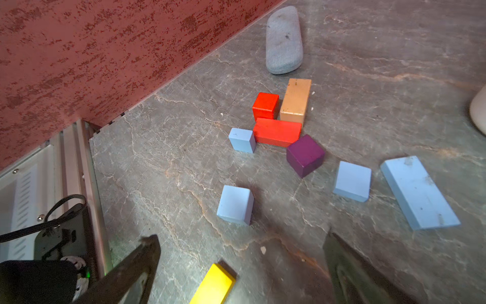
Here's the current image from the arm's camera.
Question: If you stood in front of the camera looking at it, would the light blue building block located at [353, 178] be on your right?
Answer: No

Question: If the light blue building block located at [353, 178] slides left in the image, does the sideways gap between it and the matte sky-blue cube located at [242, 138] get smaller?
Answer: Yes

